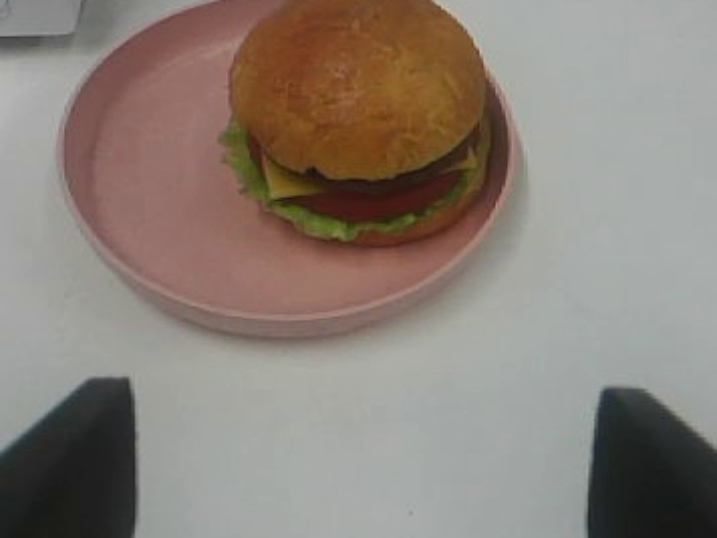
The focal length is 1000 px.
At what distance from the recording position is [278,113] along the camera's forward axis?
1.297 feet

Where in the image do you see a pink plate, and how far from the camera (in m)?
[139,176], 0.463 m

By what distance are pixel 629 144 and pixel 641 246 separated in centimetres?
6.4

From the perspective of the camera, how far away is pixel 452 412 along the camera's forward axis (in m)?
0.39

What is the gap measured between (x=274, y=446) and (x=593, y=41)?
0.931ft

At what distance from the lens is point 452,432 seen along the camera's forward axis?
1.274 feet

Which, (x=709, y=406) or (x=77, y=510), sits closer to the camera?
(x=77, y=510)

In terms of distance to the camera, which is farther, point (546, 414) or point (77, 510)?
point (546, 414)

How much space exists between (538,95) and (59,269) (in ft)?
0.81

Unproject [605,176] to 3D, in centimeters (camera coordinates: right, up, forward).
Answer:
(11.6, 4.4, 47.0)

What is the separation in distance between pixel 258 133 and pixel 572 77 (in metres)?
0.19

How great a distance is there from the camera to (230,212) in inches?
17.73

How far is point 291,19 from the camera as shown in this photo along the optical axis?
15.81 inches

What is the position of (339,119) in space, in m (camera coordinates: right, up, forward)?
(-0.007, 0.058, 0.387)

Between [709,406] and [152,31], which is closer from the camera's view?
[709,406]

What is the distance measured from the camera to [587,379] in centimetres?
40.2

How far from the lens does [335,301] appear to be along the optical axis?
0.42 meters

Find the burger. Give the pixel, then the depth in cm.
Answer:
(361, 107), 38.7 cm

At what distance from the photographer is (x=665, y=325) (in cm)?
41.8
